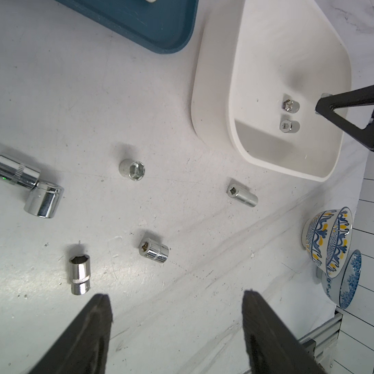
Q1. how far left-right is the box seen at (286,60) relative to the hand
A1. Estimate: 0.163 m right.

Q2. Tell me whether the box seen at (286,60) is above or below the gripper axis in the wrist view, and how far.
A2. The box seen at (286,60) is 0.070 m up.

Q3. Along the approach vector, what's the offset from the TCP to the box seen at (286,60)?
A3. 0.283 m more.

